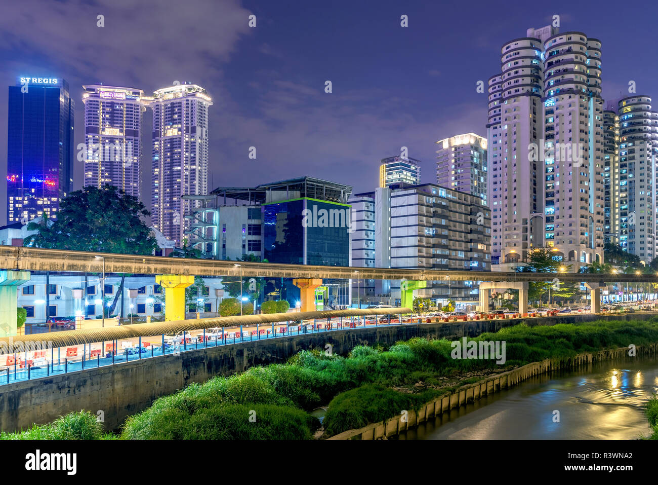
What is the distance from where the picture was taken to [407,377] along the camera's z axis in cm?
4588

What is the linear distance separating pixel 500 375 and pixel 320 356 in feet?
56.7

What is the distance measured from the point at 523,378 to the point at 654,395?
1210cm

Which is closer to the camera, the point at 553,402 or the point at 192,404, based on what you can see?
the point at 192,404

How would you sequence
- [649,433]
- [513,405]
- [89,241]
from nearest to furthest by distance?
[649,433] → [513,405] → [89,241]

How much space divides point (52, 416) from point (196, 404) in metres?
7.63

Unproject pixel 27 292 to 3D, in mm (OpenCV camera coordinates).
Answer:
(-42396, 7036, 70250)

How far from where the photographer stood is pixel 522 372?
52125 mm

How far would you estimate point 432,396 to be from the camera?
124 feet

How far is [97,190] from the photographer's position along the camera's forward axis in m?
73.6

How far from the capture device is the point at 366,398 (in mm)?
34219

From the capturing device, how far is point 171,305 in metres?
52.4

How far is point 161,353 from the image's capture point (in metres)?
37.1

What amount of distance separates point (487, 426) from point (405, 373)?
12.0 meters

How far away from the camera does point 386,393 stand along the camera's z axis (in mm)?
35188

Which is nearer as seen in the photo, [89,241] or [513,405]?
[513,405]

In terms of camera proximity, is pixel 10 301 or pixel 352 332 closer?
pixel 10 301

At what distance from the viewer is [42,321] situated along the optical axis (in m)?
70.4

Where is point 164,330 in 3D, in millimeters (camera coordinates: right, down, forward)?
(-13297, 7130, 40500)

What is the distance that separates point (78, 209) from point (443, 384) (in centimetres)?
5531

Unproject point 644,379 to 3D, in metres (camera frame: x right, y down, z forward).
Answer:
(33.73, 14.66, 53.47)

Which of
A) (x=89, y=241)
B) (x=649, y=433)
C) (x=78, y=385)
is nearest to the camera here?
(x=78, y=385)
